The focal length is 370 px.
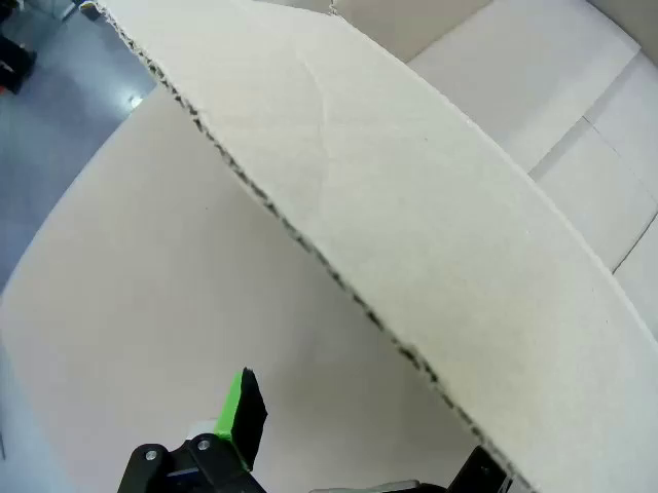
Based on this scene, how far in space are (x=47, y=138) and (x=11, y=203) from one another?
45.3cm

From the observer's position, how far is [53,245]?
1.041 ft

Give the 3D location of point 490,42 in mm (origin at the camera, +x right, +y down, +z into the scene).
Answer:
(132, -168, 246)

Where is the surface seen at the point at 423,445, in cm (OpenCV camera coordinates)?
(6.6, 13.3, 22.5)

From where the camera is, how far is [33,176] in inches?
61.36

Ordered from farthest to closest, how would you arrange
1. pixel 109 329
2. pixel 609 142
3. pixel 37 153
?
pixel 37 153 > pixel 109 329 > pixel 609 142

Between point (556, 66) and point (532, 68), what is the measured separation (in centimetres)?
2.4

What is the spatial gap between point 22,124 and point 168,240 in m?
2.41

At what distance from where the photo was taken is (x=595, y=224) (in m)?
0.21

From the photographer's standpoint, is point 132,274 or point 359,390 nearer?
point 359,390

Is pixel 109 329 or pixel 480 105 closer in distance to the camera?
pixel 480 105

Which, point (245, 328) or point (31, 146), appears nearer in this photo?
point (245, 328)

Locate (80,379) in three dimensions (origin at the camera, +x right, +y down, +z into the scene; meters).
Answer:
(-0.240, 0.126, 0.292)

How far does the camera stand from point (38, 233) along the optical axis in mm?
327

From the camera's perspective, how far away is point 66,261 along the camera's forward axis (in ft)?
1.02

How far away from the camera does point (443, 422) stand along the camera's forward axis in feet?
0.74

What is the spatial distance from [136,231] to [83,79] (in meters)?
1.96

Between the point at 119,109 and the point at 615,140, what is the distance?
1.80 meters

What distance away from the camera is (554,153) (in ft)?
0.74

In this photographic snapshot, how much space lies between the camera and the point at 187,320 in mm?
272

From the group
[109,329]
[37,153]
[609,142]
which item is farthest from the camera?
[37,153]

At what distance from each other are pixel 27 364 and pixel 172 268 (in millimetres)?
252

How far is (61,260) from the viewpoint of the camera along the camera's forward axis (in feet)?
1.02
